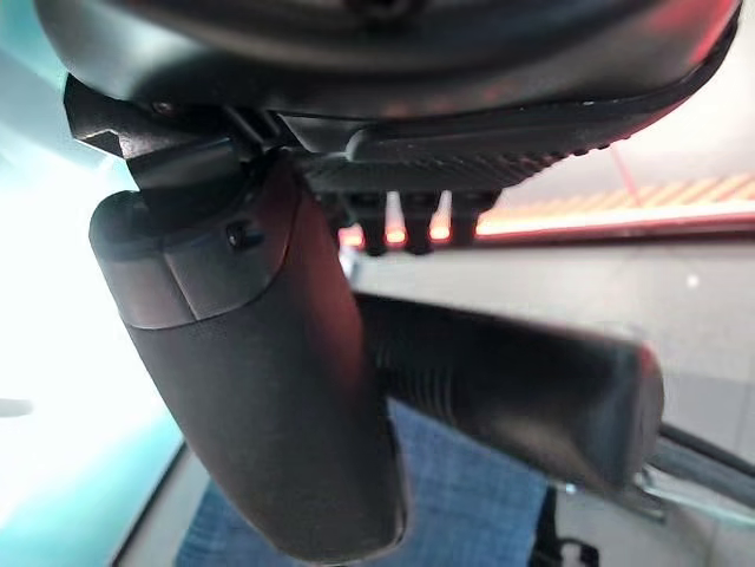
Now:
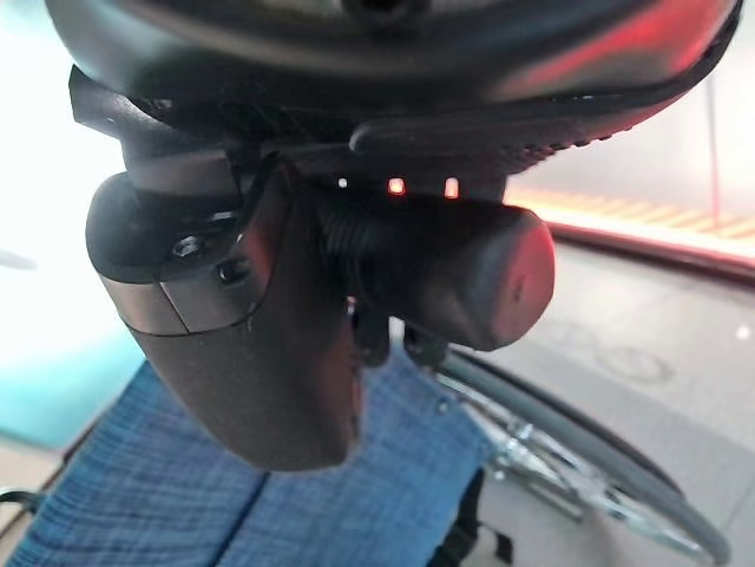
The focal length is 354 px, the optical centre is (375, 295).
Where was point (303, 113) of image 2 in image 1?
on the gripper
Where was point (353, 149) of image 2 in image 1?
on the gripper
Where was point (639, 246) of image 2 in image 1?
[584, 232]
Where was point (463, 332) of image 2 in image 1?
on the gripper
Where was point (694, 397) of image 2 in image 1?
[671, 349]
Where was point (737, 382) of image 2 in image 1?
[702, 325]
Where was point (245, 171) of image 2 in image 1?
on the gripper
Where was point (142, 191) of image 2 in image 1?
on the gripper
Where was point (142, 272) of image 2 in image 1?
on the gripper
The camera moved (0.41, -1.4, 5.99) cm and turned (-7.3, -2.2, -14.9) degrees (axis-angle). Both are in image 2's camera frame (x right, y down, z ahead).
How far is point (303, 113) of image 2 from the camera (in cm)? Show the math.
In image 1: it moves with the camera, so can't triangulate
Estimated depth ≈ 5.5 cm
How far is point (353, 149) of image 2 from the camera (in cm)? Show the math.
In image 1: it moves with the camera, so can't triangulate
Estimated depth ≈ 6.2 cm
